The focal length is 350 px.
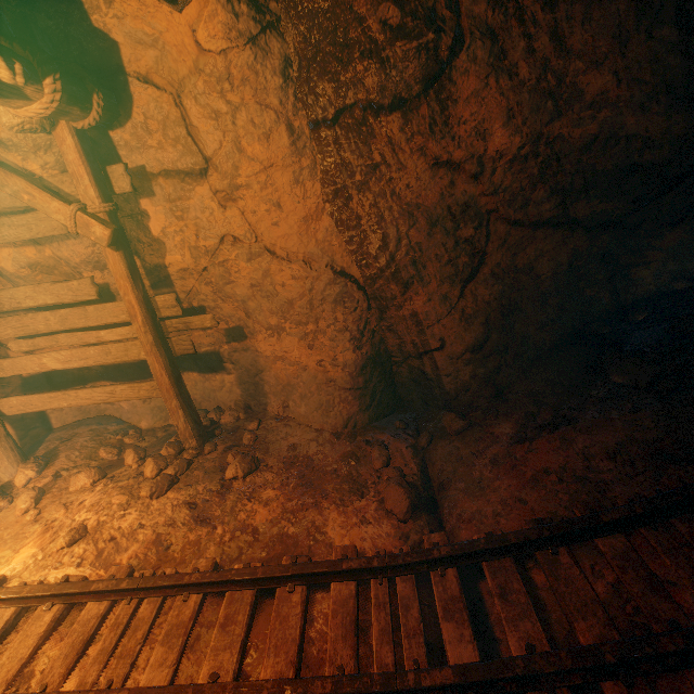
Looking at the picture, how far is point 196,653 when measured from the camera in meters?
2.43

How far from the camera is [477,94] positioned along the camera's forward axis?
311cm

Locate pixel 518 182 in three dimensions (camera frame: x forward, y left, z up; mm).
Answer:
(3508, -1737, 1661)

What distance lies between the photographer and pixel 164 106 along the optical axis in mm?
3326

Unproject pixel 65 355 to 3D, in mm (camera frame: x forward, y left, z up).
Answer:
(4172, 3383, -98)

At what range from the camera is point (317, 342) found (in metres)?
4.25

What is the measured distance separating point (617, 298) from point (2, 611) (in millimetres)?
6984

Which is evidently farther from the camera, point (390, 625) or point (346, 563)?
point (346, 563)

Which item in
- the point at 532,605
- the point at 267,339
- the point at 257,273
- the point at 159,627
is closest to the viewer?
the point at 532,605

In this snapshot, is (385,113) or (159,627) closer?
(159,627)

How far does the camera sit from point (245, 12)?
108 inches

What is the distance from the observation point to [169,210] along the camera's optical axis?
3.82 meters

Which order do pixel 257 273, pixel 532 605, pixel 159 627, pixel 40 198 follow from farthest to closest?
pixel 257 273 → pixel 40 198 → pixel 159 627 → pixel 532 605

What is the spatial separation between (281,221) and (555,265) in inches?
124

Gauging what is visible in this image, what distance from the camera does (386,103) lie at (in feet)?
10.2

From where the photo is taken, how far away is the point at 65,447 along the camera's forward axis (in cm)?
491

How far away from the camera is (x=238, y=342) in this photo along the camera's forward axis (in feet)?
15.2

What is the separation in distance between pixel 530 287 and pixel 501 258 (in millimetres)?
528

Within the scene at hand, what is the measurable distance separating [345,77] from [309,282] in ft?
6.34

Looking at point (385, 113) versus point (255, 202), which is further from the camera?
point (255, 202)

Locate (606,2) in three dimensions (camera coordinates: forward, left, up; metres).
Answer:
(2.82, -2.11, 2.80)

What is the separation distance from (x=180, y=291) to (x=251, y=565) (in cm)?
320

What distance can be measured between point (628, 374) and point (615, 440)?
0.72 meters
